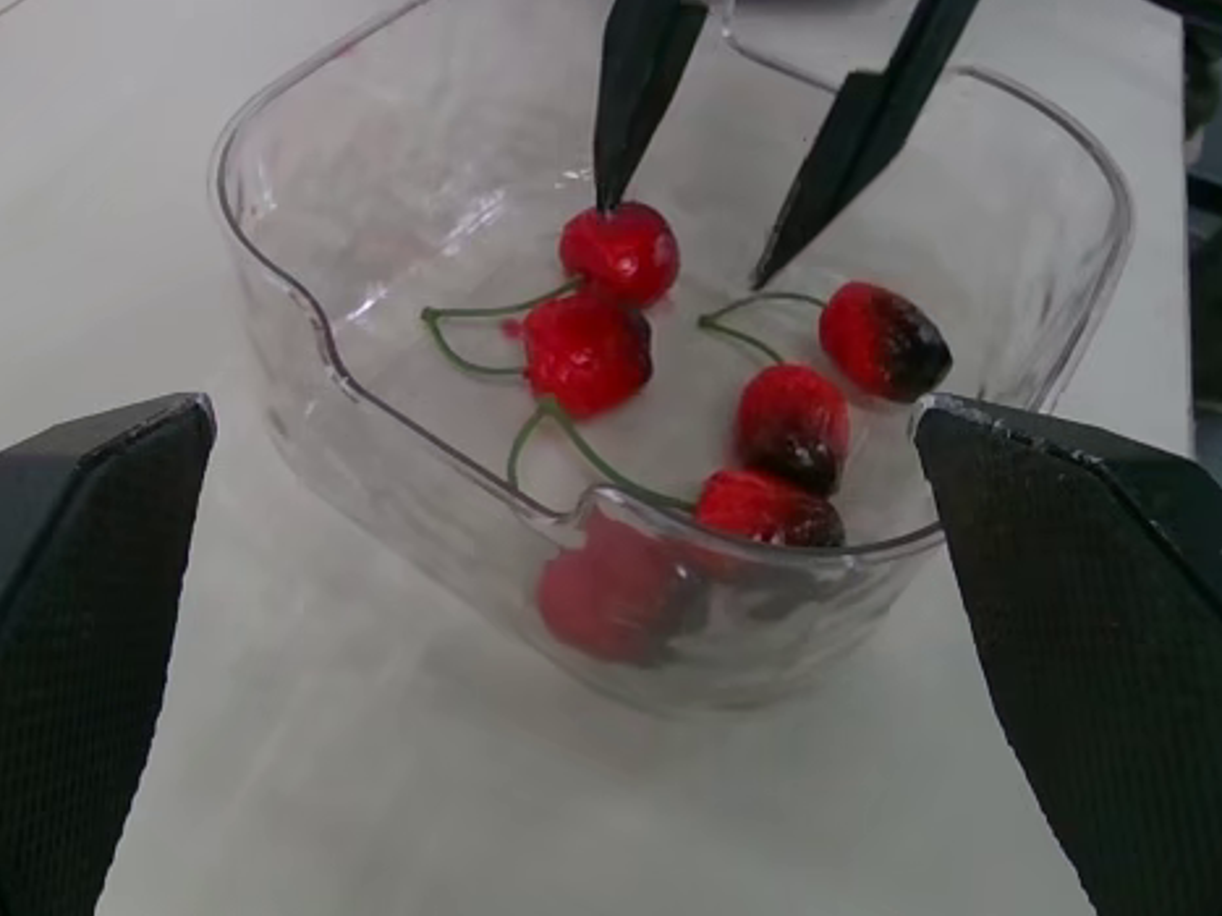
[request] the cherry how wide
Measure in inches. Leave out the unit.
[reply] 1.2
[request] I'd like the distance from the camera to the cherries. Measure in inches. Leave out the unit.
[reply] 9.4
